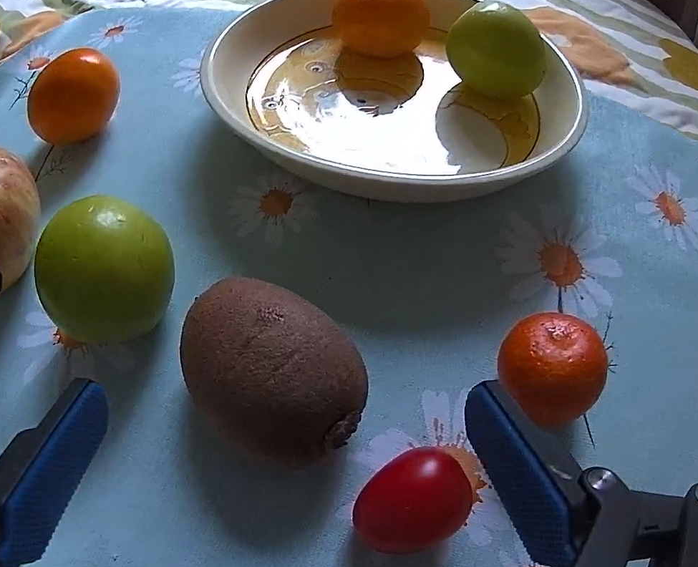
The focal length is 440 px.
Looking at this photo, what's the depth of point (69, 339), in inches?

It's roughly 6.1 inches from the lens.

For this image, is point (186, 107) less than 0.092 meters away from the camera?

no

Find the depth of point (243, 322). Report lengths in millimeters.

Roughly 122 millimeters.

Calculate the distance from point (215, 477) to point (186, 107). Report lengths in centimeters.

approx 20.1 centimeters

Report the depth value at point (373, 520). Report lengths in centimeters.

About 11.0 centimeters.

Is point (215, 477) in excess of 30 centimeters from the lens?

no

